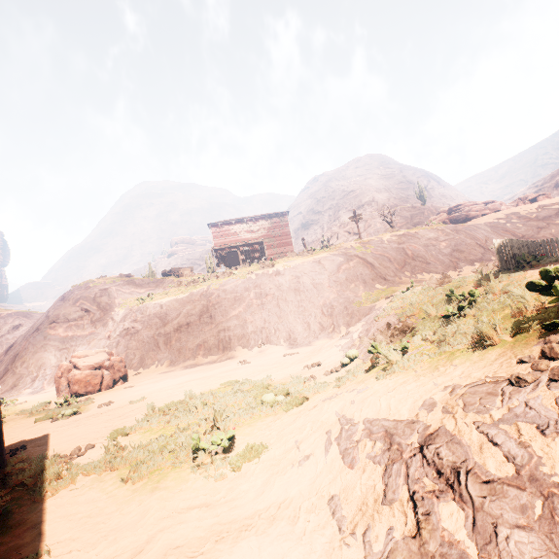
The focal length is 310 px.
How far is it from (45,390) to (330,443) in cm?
2222

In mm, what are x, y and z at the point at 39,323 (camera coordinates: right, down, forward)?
(-20491, 3744, 26355)

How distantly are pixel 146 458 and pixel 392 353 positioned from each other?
461 centimetres

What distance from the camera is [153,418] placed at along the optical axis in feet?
25.0

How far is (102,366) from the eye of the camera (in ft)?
49.9

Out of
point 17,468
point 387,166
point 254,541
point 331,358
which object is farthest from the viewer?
point 387,166

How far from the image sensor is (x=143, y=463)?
5.28m

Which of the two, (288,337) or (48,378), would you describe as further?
(48,378)

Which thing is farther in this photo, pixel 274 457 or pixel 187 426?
pixel 187 426

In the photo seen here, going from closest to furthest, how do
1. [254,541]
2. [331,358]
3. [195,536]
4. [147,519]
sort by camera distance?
[254,541] < [195,536] < [147,519] < [331,358]

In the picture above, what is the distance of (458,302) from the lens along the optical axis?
25.1ft

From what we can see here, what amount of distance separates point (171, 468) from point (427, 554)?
13.3 feet

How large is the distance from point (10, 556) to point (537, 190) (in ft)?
273

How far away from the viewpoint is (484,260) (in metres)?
20.9

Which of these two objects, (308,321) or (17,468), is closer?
(17,468)

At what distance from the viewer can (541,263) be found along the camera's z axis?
882 cm

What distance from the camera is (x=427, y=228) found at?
1013 inches

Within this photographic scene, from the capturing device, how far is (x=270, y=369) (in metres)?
11.8

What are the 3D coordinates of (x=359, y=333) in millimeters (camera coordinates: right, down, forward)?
(2901, 1991, 11364)

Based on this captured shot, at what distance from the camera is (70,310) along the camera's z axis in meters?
24.6

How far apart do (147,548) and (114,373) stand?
1416 centimetres

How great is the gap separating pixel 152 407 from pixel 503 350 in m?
8.10

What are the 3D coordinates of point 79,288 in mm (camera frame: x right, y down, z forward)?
(-17877, 794, 27601)
